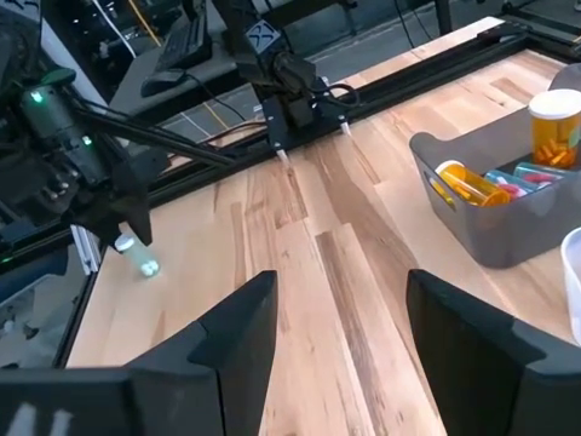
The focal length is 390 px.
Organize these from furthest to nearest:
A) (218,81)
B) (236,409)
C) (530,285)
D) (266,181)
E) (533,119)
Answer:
1. (218,81)
2. (266,181)
3. (533,119)
4. (530,285)
5. (236,409)

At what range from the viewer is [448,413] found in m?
0.080

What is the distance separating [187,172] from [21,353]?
149.3 cm

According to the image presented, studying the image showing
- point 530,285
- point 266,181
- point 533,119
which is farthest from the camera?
point 266,181

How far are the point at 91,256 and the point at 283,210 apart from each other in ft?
1.014

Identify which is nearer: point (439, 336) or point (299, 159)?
point (439, 336)

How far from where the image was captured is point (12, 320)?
138.2 cm

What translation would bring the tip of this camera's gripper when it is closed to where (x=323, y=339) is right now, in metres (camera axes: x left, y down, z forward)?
(-0.014, 0.091, 0.243)

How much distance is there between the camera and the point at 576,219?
0.998ft

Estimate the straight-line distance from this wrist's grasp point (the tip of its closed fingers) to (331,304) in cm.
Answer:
27.7

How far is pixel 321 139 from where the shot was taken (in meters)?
0.624

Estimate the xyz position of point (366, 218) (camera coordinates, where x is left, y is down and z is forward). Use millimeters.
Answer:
(-88, 1, 448)

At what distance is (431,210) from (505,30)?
407mm

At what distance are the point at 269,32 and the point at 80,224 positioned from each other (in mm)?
347

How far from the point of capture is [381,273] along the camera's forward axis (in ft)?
1.251

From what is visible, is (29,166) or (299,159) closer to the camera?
(29,166)

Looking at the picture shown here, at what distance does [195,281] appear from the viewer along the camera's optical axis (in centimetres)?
48.2

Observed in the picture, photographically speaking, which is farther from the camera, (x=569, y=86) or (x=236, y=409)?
(x=569, y=86)

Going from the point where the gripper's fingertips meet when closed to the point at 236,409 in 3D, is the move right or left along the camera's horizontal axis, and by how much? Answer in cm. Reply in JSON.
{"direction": "left", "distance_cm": 2.6}

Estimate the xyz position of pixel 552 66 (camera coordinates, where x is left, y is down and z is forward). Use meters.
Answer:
(-0.371, -0.215, 0.529)

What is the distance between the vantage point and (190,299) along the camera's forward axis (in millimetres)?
460

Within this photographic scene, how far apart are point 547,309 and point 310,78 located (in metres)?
0.435

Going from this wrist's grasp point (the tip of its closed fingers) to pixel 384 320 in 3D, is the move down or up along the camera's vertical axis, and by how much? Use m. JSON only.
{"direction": "down", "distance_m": 0.072}

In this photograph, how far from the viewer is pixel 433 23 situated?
305.5cm

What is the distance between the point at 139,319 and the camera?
0.470 meters

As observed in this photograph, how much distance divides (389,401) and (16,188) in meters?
0.383

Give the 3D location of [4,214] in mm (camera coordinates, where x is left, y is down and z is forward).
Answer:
(1789, -20, 2530)
